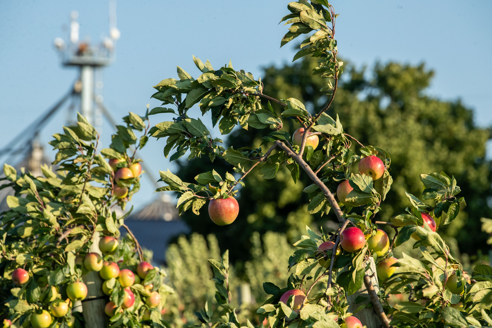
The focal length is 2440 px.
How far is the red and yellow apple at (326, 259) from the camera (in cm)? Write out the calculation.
Edge pixels: (339, 246), (321, 265)
True size ≈ 8.7 cm
Size in the image = sqrt((339 - 321)^2 + (265 - 246)^2) = 26 px
Depth = focal length * true size / size in the image = 2440 * 8.7 / 26 = 816.5 cm
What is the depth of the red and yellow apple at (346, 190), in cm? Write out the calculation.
Edge pixels: (346, 179), (352, 206)
True size ≈ 9.4 cm
Size in the image = sqrt((352 - 346)^2 + (206 - 179)^2) = 28 px
Depth = focal length * true size / size in the image = 2440 * 9.4 / 28 = 819.1 cm
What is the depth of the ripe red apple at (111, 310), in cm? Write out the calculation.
Edge pixels: (113, 302), (107, 315)
True size ≈ 5.1 cm
Size in the image = sqrt((113 - 107)^2 + (315 - 302)^2) = 14 px
Depth = focal length * true size / size in the image = 2440 * 5.1 / 14 = 888.9 cm
